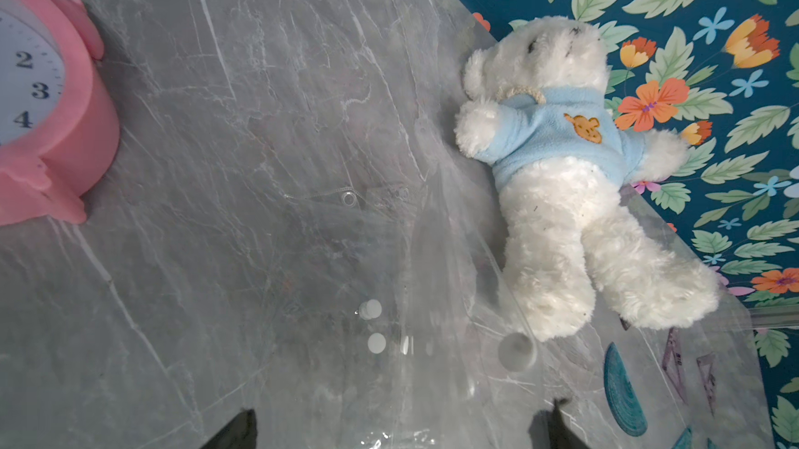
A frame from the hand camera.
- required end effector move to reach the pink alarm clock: Left: 6 inches, then up: 3 inches, then forward: 3 inches.
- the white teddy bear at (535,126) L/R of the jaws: Right.
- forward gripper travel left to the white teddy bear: 9 inches.
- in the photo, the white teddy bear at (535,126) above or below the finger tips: Above.
